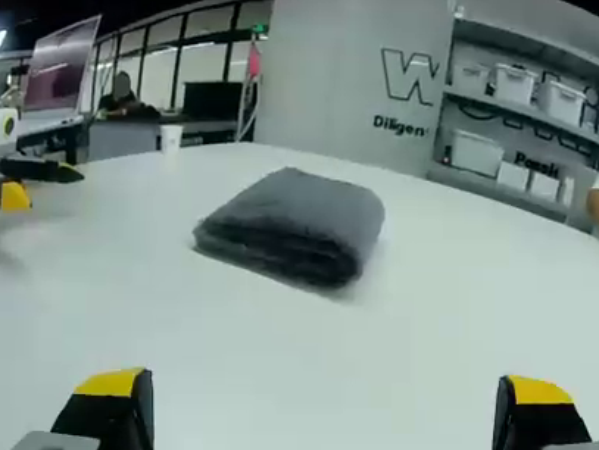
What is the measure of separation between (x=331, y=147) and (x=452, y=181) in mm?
1164

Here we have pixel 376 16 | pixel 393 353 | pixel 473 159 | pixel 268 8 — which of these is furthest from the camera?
pixel 268 8

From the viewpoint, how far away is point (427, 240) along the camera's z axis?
0.471 m

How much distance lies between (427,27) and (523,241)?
101.05 inches

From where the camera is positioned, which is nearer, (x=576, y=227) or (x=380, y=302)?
(x=380, y=302)

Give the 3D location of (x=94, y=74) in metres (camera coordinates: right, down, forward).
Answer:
(-4.452, -3.305, 5.105)

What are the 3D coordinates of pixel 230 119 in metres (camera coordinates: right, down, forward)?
(-0.690, -1.046, 2.925)

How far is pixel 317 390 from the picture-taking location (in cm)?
18.1

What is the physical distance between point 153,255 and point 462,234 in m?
0.505

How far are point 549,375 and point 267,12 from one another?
433.2 centimetres

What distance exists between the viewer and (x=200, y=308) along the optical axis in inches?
9.76

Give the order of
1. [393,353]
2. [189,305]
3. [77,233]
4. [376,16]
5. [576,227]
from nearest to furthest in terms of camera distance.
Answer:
[393,353] < [189,305] < [77,233] < [576,227] < [376,16]

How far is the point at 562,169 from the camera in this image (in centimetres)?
196.9

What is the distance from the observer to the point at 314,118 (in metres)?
2.863

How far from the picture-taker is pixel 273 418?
15.6cm

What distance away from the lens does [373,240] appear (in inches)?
12.78

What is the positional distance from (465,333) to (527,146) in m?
2.697

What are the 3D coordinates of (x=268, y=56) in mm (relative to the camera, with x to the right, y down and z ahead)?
(-322, -1691, 2793)

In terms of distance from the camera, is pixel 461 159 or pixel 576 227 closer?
pixel 576 227

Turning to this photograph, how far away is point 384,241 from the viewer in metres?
0.443

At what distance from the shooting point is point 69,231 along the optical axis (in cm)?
34.0

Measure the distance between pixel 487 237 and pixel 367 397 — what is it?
48.7cm
